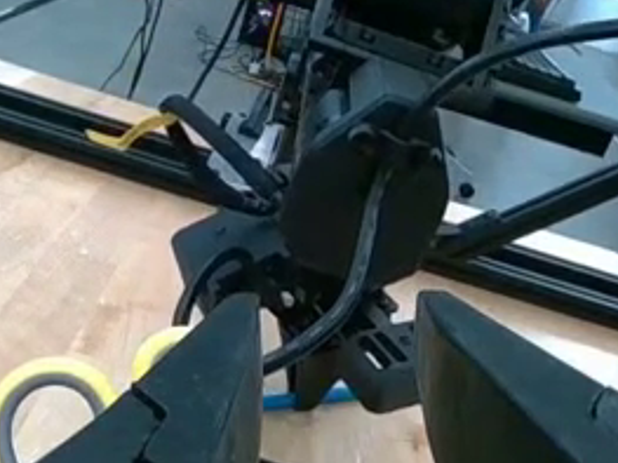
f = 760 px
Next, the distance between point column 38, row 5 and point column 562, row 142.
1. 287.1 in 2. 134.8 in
2

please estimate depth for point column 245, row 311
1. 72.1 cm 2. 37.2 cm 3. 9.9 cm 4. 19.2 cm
3

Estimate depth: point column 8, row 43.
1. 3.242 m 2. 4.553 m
1

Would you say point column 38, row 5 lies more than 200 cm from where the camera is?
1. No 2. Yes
2

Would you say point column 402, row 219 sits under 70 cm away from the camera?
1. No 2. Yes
2

